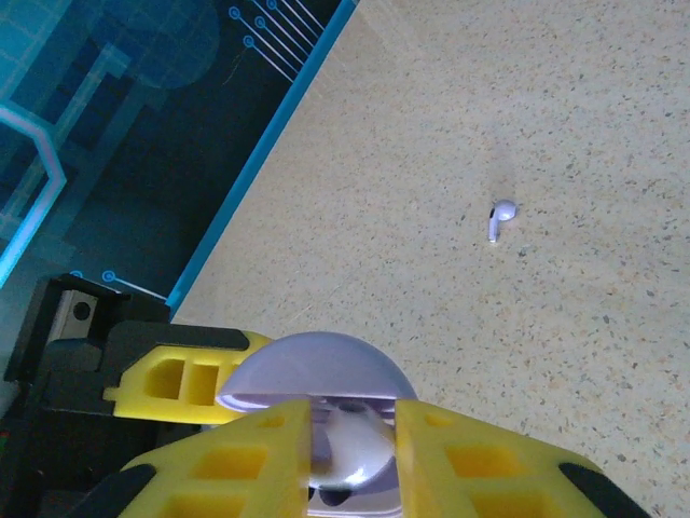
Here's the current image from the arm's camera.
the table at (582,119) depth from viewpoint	0.312 meters
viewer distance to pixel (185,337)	0.116 meters
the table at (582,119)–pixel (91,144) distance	0.604 meters
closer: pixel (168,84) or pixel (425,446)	pixel (425,446)
